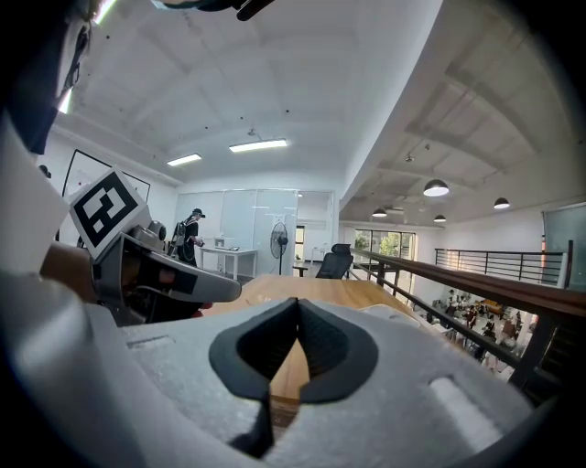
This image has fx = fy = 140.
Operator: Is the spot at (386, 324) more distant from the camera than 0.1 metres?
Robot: No.
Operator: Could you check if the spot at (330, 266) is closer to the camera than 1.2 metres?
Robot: No.
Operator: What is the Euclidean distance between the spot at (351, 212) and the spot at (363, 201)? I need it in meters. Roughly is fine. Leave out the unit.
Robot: 0.8
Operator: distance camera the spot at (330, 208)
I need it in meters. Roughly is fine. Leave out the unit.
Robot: 3.7
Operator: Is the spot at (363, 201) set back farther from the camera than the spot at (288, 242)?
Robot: Yes.
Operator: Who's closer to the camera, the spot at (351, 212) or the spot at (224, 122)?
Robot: spot at (224, 122)
